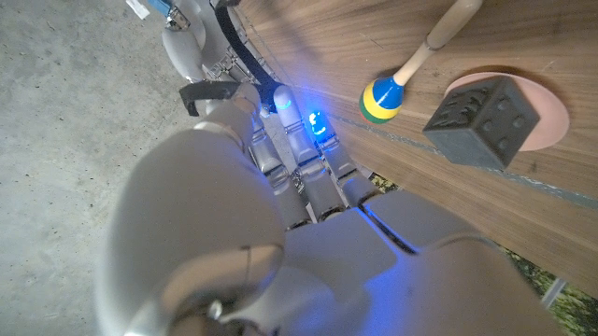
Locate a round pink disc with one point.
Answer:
(551, 110)

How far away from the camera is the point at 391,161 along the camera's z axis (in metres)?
0.525

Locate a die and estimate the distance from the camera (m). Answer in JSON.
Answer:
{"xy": [482, 119], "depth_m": 0.178}

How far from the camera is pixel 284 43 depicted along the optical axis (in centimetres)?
46.1

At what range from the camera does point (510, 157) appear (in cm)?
18.6

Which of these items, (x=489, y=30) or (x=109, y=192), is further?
(x=109, y=192)

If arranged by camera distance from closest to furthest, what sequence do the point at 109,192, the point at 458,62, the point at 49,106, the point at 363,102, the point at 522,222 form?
the point at 458,62 → the point at 363,102 → the point at 522,222 → the point at 49,106 → the point at 109,192

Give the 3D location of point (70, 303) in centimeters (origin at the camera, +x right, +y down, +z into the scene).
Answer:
(-82.3, 44.3, 77.1)

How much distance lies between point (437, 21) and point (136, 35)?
2.466 feet

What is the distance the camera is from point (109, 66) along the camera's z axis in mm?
597

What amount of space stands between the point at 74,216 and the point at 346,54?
0.919 m

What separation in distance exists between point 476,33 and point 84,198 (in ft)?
3.234

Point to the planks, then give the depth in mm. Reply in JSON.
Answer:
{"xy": [346, 47], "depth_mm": 315}

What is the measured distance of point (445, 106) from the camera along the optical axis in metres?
0.217

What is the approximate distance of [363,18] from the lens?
250 millimetres

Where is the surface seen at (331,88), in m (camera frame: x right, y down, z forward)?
(0.081, -0.170, 0.458)

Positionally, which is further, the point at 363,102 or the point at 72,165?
the point at 72,165

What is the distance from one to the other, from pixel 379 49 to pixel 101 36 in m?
0.730

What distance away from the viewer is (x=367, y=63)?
307 millimetres

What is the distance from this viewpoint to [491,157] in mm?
184
